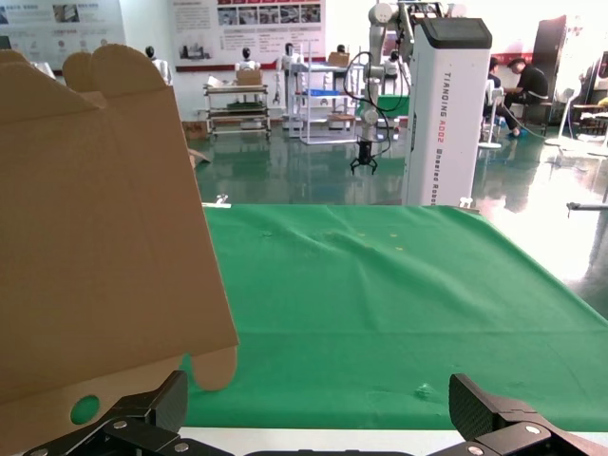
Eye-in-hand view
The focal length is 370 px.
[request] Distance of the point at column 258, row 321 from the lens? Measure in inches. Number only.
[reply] 18.0
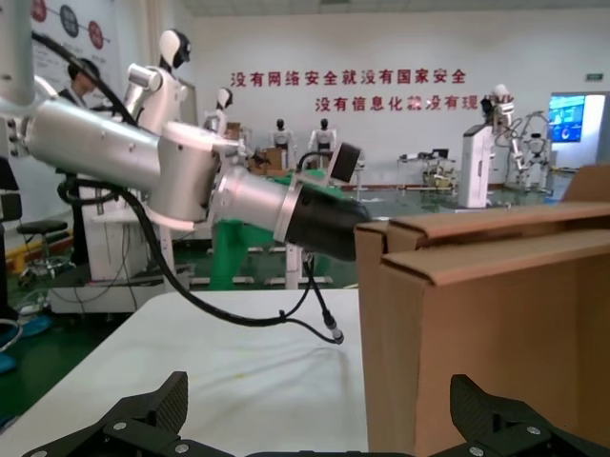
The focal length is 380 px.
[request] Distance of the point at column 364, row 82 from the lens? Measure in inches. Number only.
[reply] 219.1
